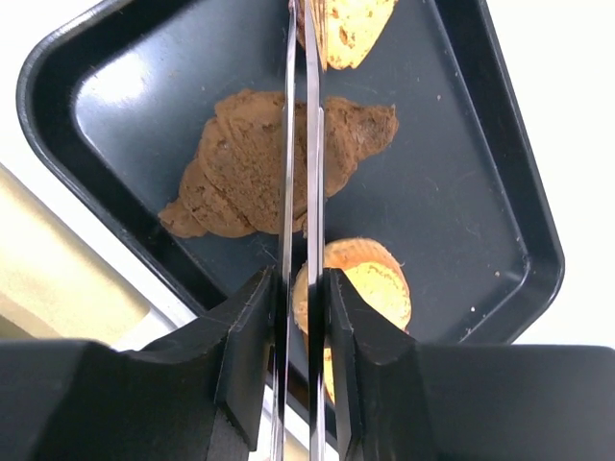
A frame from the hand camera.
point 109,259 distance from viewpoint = 0.197m
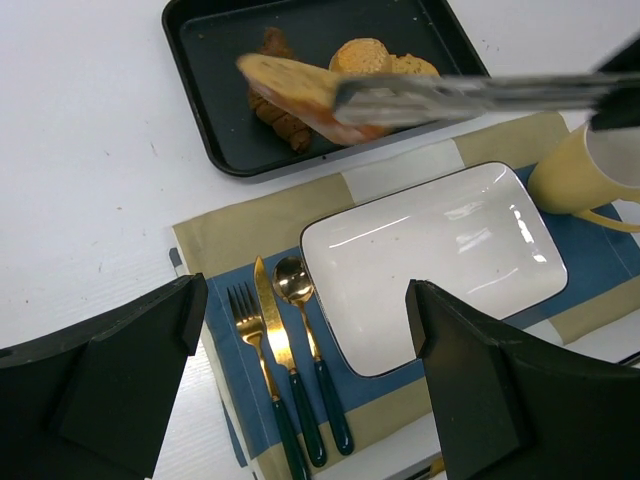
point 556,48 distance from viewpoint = 0.521m
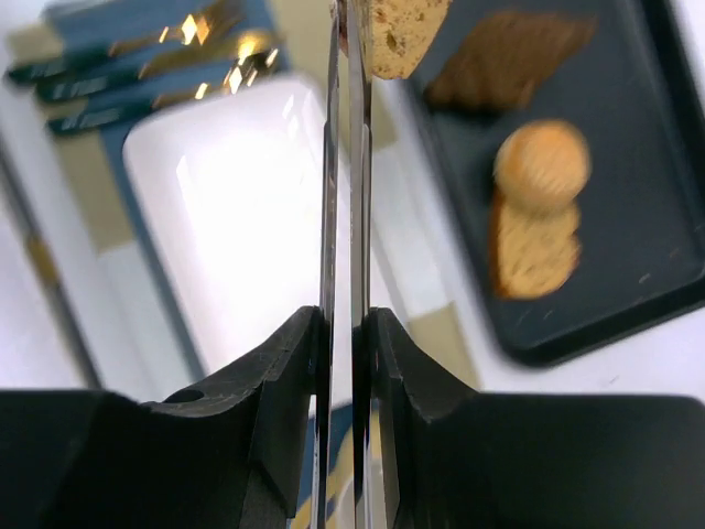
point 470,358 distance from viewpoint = 0.364m
